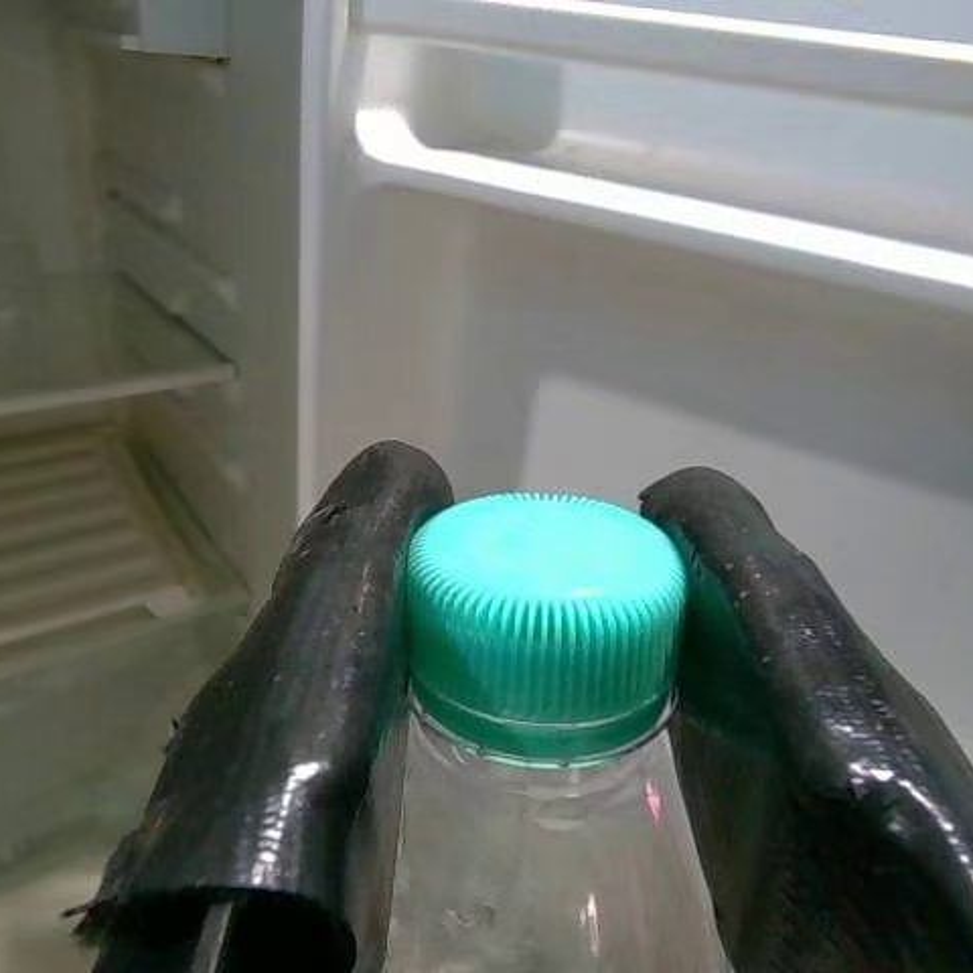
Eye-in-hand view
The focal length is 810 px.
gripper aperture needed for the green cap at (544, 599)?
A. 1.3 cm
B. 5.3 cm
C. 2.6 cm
C
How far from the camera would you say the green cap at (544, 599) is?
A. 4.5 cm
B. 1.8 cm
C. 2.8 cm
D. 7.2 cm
D
